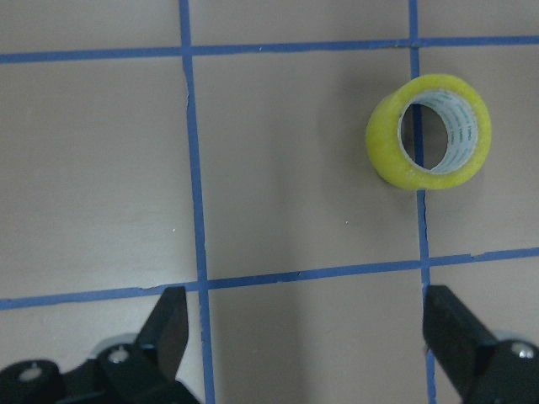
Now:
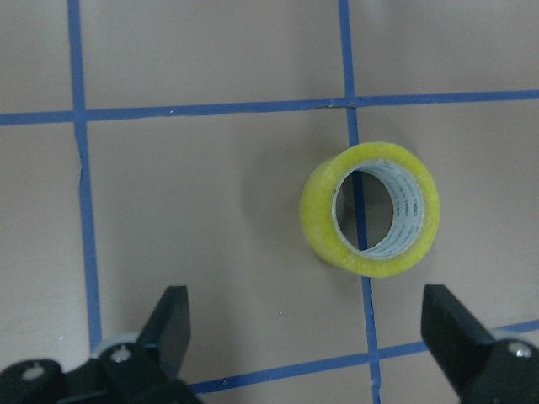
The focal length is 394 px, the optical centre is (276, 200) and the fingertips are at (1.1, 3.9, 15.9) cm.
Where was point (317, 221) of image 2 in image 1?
[384, 140]
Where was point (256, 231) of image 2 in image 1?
[328, 153]
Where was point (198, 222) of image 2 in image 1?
[281, 144]
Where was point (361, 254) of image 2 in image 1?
[421, 169]
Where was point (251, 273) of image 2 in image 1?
[323, 188]
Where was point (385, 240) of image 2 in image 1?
[440, 164]
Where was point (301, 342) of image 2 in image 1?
[363, 248]
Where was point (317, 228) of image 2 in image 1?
[384, 146]
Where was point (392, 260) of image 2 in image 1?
[447, 176]
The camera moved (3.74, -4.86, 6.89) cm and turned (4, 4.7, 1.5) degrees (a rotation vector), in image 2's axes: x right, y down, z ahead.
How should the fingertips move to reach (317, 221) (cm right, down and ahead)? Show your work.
Match in image 1: (384, 140)
Lens distortion: small
Without the rotation = (384, 140) rotated by (-4, -4.7, -1.5) degrees = (348, 166)
Shift in y = 166 − 221 = -55 px
Pixels from centre = 166 − 200 = -34 px
Depth = (focal length × move down − pixels from centre × move ahead) ÷ shift = (394 × (-4.86) − (-34) × 6.89) ÷ (-55) = (-1914.84 − (-234.26)) ÷ (-55) = -1680.58 ÷ (-55) = 30.6 cm
Right of the camera = (x − centre x) × depth ÷ focal length = (317 − 276) × 30.6 ÷ 394 = 3.2 cm
Down from the camera = (y − centre y) × depth ÷ focal length = (221 − 200) × 30.6 ÷ 394 = 1.6 cm
Offset = (right, down, depth) − fingertips = (3.2, 1.6, 30.6) − (1.1, 3.9, 15.9) = (2.1, -2.3, 14.7) cm
Between the fingers? no
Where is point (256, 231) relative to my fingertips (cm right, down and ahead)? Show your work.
Match in image 1: (328, 153)
Lens distortion: small
Without the rotation = (328, 153) rotated by (-4, -4.7, -1.5) degrees = (294, 180)
Shift in y = 180 − 231 = -51 px
Pixels from centre = 180 − 200 = -20 px
Depth = (focal length × move down − pixels from centre × move ahead) ÷ shift = (394 × (-4.86) − (-20) × 6.89) ÷ (-51) = (-1914.84 − (-137.8)) ÷ (-51) = -1777.04 ÷ (-51) = 34.8 cm
Right of the camera = (x − centre x) × depth ÷ focal length = (256 − 276) × 34.8 ÷ 394 = -1.8 cm
Down from the camera = (y − centre y) × depth ÷ focal length = (231 − 200) × 34.8 ÷ 394 = 2.7 cm
Offset = (right, down, depth) − fingertips = (-1.8, 2.7, 34.8) − (1.1, 3.9, 15.9) = (-2.9, -1.2, 18.9) cm
Between the fingers? no
